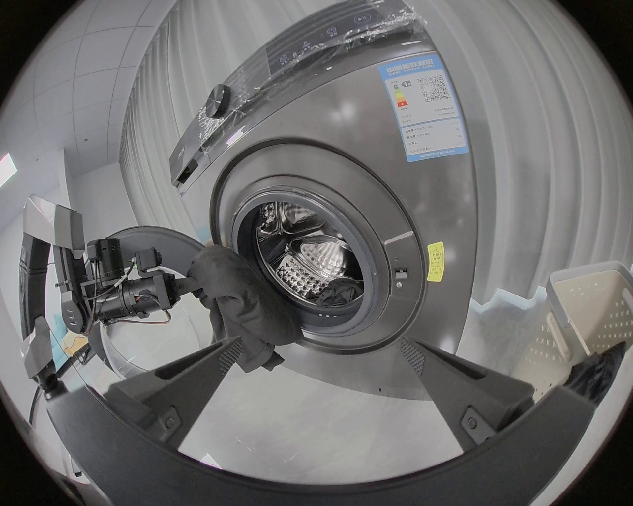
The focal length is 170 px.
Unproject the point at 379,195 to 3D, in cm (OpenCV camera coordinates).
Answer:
(7.4, -6.7, 18.9)

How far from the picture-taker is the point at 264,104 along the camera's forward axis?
179 mm

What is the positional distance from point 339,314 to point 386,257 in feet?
0.743

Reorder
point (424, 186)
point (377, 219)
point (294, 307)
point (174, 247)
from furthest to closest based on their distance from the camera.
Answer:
1. point (294, 307)
2. point (174, 247)
3. point (377, 219)
4. point (424, 186)

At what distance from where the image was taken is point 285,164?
225mm

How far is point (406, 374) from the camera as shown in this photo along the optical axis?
31.2cm

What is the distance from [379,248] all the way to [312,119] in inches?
7.24

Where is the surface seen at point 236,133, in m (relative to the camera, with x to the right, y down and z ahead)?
(-0.125, -0.186, 0.219)

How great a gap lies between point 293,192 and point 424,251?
0.191 m

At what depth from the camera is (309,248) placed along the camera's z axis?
67.4 centimetres

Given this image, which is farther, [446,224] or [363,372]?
[363,372]

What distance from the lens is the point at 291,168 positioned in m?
0.224

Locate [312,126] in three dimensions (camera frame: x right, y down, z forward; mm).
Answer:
(-5, -150, 176)

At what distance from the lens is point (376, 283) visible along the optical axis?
0.812 ft

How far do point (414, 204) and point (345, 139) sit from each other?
106mm

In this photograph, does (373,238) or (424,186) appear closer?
(424,186)

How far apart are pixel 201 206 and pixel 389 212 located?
0.399m

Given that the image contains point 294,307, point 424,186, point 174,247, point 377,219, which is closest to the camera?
point 424,186

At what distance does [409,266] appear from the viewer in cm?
21.1

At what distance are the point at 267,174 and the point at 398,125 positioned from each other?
193 mm

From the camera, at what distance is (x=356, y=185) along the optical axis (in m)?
0.197

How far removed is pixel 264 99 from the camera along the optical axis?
0.174m

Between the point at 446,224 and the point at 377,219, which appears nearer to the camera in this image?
the point at 446,224
